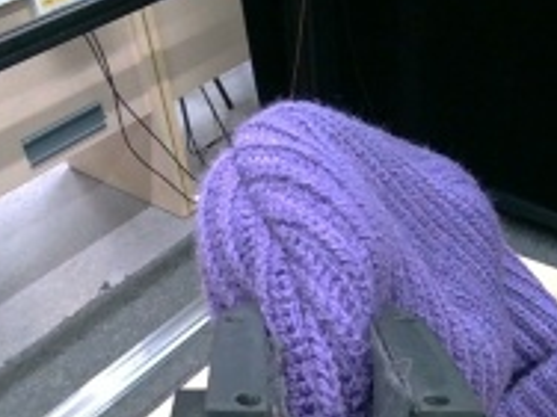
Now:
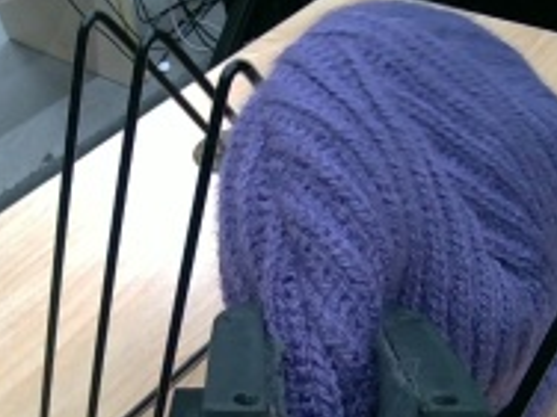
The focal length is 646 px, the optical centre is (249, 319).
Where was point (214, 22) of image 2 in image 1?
hidden
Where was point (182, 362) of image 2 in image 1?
out of view
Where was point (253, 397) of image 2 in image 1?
on the gripper
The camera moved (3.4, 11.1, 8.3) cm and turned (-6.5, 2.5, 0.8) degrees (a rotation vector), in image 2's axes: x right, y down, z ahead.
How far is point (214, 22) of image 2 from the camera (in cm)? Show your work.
Match in image 1: hidden, so can't triangulate
Depth by eye ≈ 172.1 cm
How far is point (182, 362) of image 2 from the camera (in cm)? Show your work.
Match in image 1: out of view, so can't triangulate
Depth by eye ≈ 32.2 cm
